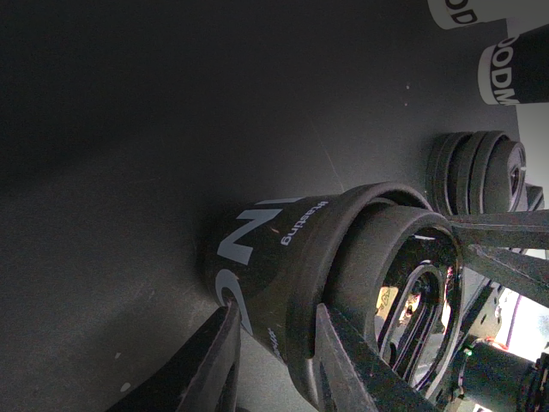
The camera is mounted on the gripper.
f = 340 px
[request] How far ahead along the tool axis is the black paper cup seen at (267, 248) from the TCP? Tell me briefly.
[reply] About 1.2 inches along the axis.
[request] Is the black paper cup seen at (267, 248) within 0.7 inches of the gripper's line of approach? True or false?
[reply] true
